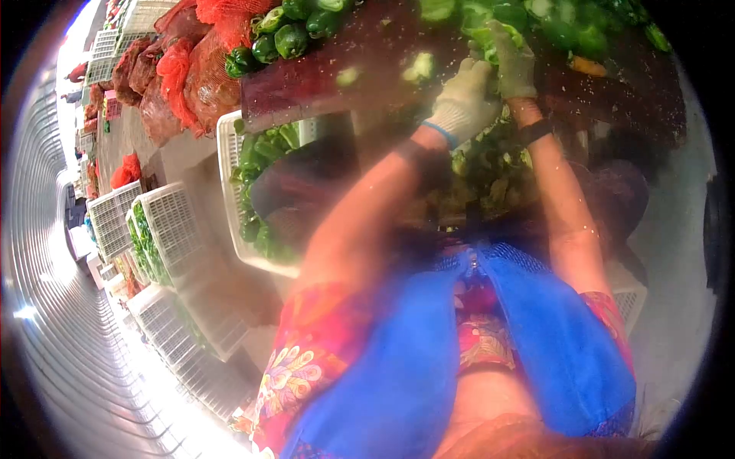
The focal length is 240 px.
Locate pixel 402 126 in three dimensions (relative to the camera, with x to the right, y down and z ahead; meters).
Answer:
(0.066, -0.186, 0.372)

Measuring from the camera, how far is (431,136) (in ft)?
0.881

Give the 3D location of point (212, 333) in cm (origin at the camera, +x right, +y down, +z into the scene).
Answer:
(-79.8, 52.5, 97.5)

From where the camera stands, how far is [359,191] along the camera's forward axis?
281mm

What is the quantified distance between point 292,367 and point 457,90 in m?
0.371

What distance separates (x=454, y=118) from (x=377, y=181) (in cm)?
13.5

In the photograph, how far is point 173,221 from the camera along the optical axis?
0.847 metres

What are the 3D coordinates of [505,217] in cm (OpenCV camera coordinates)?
(32.0, -3.7, 46.4)

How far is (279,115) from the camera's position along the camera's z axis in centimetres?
42.5

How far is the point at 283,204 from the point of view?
1.195 ft

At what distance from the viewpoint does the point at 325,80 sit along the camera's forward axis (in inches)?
14.51

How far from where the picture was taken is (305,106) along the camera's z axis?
403 millimetres

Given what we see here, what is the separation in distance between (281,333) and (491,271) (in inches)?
8.26

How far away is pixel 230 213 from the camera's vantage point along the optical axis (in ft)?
2.337

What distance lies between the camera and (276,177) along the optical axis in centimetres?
36.0

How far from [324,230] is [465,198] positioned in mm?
341
